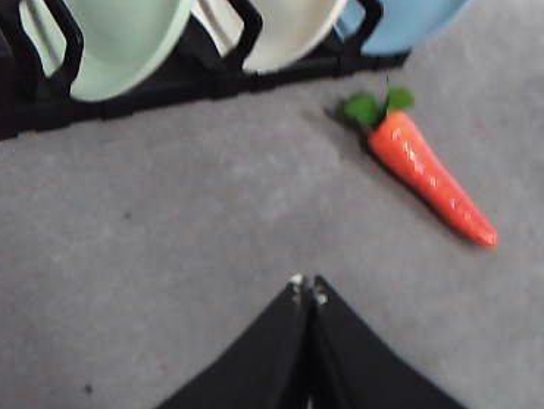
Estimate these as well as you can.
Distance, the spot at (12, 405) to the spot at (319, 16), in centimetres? roughly 31.9 cm
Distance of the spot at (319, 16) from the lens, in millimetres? roughly 482 mm
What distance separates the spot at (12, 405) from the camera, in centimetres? roughly 37.1 cm
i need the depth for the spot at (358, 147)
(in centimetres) roughly 56.7 cm
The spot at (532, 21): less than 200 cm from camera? yep
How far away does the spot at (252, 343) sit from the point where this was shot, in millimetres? roughly 102 mm
